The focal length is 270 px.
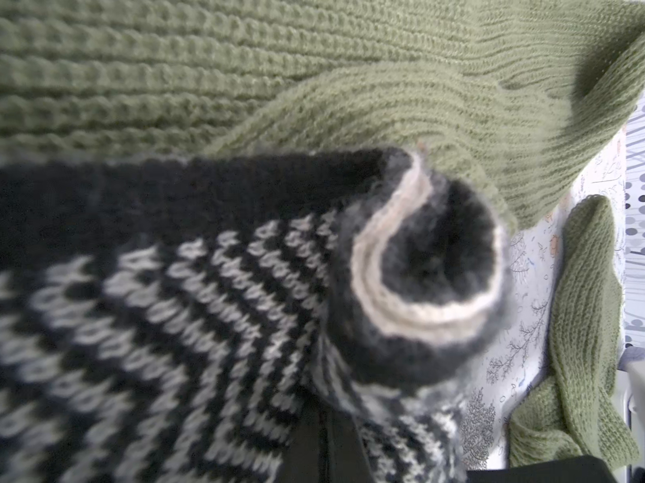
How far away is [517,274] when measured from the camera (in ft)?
0.65

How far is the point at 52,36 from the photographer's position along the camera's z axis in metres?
0.06

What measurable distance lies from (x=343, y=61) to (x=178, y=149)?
2.39 inches

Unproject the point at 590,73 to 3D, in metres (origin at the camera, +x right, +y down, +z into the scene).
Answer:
(0.215, -0.126, 0.219)

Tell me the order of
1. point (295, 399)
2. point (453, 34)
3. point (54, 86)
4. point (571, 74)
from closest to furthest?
1. point (54, 86)
2. point (295, 399)
3. point (453, 34)
4. point (571, 74)

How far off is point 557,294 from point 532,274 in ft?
0.16

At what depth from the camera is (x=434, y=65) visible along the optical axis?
12.5 centimetres

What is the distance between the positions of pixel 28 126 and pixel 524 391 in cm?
29.4

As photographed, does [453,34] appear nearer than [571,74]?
Yes

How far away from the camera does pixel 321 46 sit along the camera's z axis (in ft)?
0.29

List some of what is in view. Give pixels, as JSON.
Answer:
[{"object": "small roll", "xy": [425, 284]}, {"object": "scarf", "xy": [139, 314]}]

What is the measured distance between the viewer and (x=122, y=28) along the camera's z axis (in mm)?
62

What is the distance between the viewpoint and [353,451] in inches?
2.53

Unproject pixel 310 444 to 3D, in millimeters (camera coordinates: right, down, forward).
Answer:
(-3, 46, 66)

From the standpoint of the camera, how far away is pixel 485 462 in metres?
0.18

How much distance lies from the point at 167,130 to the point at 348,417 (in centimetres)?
8.6

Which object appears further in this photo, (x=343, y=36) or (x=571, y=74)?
(x=571, y=74)

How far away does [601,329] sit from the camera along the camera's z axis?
23.4 cm
